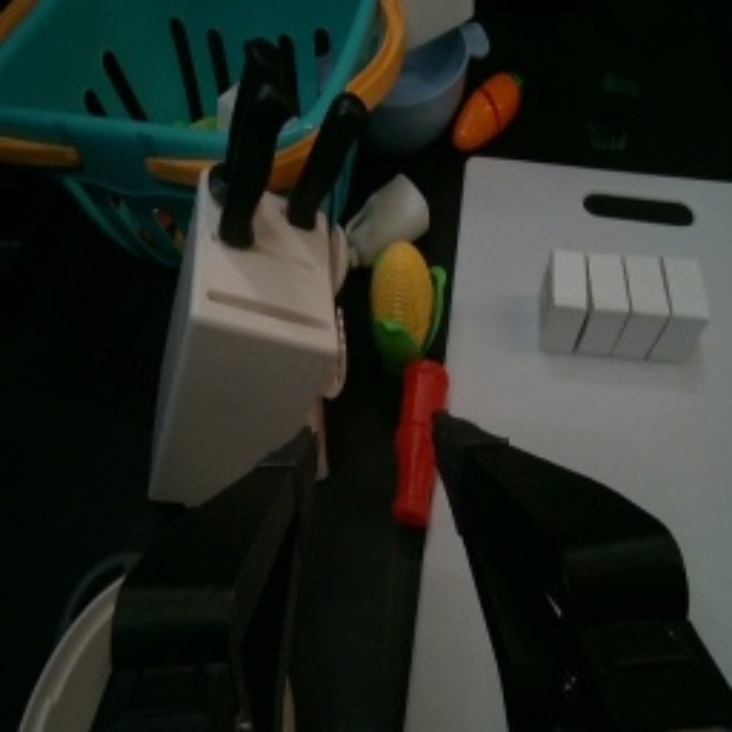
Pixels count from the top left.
Which has the larger depth value, point column 421, row 218 or the white knife block located at column 258, row 347? Point column 421, row 218.
How far is the white knife block located at column 258, row 347 to point column 253, row 516? 101 millimeters.
Compared with point column 350, row 581, is point column 378, row 127 farther from the camera? Yes.
Depth to point column 195, row 30, please. 370 millimeters.
What's the camera's distance to point column 681, row 458? 265 millimeters.
How far off is point column 661, row 699 from whoever took this picture? 64 millimeters.
